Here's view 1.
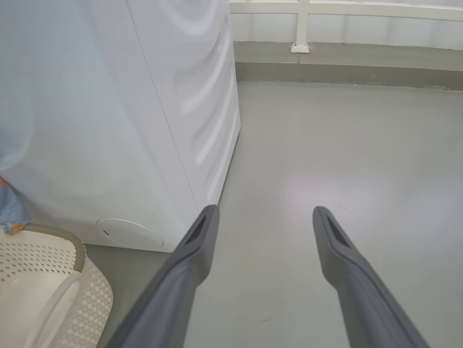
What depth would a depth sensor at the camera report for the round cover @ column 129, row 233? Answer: 40.1 cm.
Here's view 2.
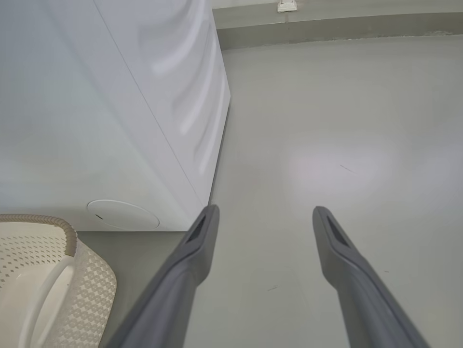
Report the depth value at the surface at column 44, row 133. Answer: 25.2 cm.
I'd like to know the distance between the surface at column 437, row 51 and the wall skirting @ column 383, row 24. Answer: 19.0 cm.
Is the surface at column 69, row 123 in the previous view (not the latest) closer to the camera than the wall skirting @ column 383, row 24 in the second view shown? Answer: Yes.
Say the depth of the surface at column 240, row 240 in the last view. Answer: 40.0 cm.
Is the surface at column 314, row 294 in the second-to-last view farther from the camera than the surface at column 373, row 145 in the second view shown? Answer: No.
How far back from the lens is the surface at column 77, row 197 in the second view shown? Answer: 35.5 cm.
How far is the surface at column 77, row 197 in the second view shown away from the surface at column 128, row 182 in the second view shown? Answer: 10.4 cm.
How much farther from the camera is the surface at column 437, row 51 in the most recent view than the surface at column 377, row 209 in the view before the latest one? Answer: 17.4 cm.
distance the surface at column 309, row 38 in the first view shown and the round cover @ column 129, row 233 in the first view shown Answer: 97.0 cm.
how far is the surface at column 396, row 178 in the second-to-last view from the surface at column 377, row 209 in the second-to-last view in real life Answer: 11.3 cm.
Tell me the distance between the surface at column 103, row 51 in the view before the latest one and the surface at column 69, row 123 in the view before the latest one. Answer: 9.3 cm.
